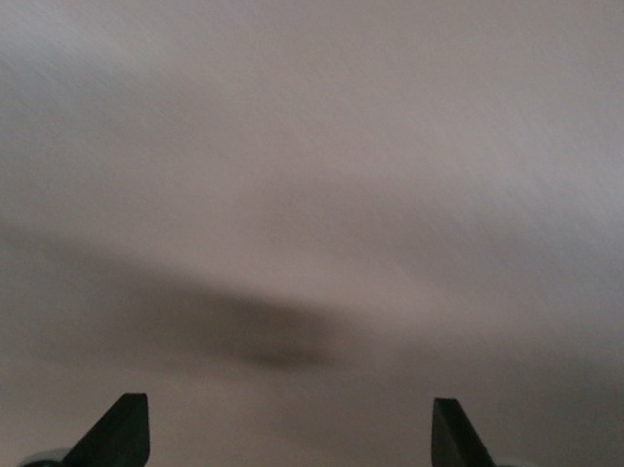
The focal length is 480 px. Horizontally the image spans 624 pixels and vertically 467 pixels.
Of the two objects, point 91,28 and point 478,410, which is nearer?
point 91,28

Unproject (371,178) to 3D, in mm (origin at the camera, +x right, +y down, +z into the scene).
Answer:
(23, -21, 189)

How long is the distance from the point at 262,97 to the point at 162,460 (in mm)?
159

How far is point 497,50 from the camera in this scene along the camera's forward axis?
18.2 centimetres

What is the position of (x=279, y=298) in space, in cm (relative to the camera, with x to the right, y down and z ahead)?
(-1.3, 2.6, 19.7)

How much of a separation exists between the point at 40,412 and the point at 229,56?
0.165 metres

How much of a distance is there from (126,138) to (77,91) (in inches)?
0.92

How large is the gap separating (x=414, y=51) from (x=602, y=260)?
0.388 ft

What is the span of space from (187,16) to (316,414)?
0.546 ft

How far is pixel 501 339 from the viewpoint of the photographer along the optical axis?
0.206 meters

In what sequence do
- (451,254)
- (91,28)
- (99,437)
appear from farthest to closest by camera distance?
1. (451,254)
2. (91,28)
3. (99,437)

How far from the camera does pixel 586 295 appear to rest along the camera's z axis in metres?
0.204

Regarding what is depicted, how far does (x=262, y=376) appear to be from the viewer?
0.203 metres

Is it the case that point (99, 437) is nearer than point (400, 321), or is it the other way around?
point (99, 437)

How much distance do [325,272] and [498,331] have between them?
0.080 metres

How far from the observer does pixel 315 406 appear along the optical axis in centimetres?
20.7

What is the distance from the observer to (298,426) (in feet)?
0.684

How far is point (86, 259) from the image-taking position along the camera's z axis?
0.190m

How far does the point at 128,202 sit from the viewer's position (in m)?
0.186

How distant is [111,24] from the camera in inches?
6.85

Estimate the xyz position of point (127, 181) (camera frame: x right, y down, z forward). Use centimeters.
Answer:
(-7.0, -2.0, 18.5)

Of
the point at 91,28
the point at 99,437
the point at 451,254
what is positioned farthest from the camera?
the point at 451,254

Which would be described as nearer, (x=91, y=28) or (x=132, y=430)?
(x=132, y=430)
